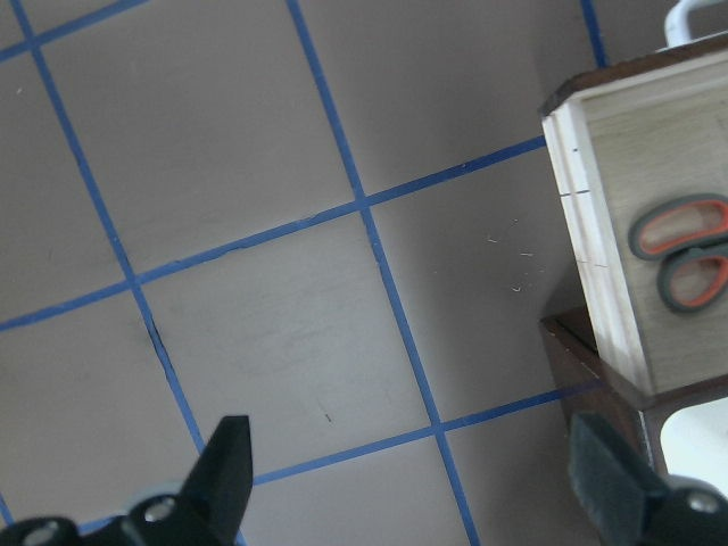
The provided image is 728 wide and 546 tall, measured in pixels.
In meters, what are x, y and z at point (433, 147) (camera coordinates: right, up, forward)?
(0.060, 0.116, 0.488)

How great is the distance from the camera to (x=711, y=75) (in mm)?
357

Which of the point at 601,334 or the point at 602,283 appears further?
the point at 601,334

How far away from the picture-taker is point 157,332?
530mm

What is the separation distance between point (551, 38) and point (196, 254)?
1.266 ft

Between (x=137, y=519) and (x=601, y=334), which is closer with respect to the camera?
(x=137, y=519)

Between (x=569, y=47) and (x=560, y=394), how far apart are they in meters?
0.319

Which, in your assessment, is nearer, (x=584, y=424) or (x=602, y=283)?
(x=584, y=424)

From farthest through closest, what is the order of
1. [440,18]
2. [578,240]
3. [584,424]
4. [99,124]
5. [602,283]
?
[99,124]
[440,18]
[578,240]
[602,283]
[584,424]

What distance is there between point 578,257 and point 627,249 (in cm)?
3.7

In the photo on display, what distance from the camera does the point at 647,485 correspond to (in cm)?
11.2

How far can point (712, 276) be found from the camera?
0.400m

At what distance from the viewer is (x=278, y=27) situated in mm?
485

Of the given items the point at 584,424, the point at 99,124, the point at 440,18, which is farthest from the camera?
the point at 99,124

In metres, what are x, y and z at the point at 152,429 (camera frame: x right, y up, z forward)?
(-0.224, -0.163, 0.544)

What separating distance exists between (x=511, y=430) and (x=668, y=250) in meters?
0.233

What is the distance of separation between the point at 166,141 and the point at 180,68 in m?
0.069

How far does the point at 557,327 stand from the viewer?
48.5cm

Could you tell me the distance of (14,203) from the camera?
1.716 feet

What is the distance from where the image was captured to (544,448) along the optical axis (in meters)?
0.522

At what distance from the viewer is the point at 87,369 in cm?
54.0

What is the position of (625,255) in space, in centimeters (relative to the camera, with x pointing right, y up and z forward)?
(19.1, 1.2, 39.3)

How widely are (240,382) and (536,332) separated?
296 mm
